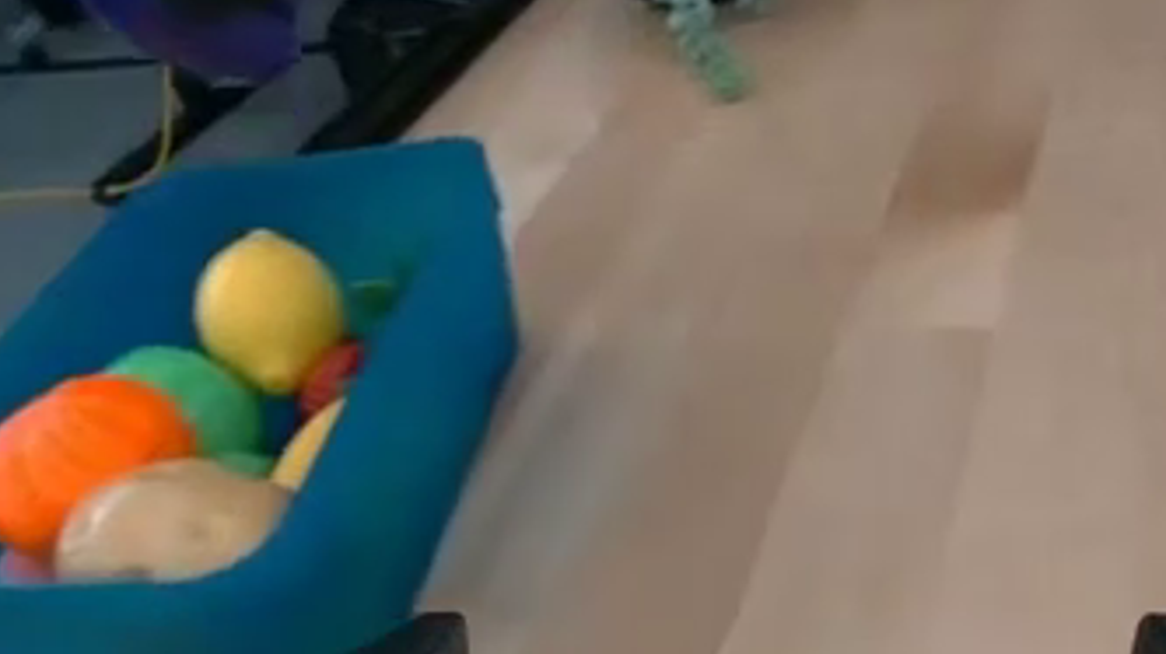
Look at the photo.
From the camera's viewpoint, the closer of the lemon and the tan potato is the tan potato.
Measured point to point, the lemon seen at (267,306) and the tan potato seen at (176,519) are 112 mm apart.
A ruler laid along the tan potato would read about 48 mm.
